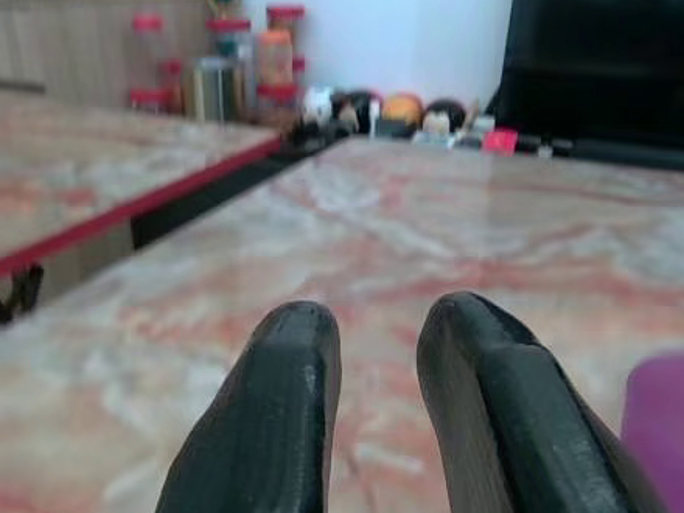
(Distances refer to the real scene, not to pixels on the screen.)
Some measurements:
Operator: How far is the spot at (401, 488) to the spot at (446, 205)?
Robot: About 41.4 cm.
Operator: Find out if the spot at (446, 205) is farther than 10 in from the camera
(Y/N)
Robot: Y.
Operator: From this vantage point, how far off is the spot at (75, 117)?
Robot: About 104.0 cm.
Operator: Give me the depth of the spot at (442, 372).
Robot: About 9.4 cm.
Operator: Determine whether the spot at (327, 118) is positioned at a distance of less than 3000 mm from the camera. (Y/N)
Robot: Y.
